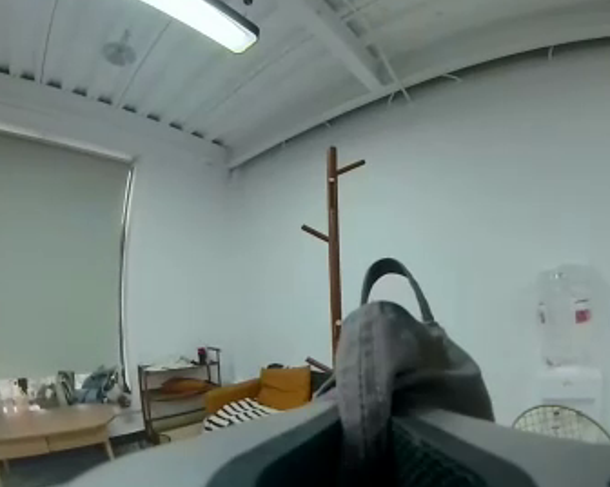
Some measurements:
### Which one is closer to the lens, point 247,126 or point 534,360, in this image? Tell me briefly.
Of point 247,126 and point 534,360, the camera is closer to point 534,360.

### How far off is point 320,171 from whoever took this picture? Tell me briefly.
Point 320,171 has a depth from the camera of 2.3 m.

### Please identify which of point 169,282 and point 396,160 is nearest the camera. Tell me briefly.
Between point 169,282 and point 396,160, the one that comes first in depth is point 396,160.

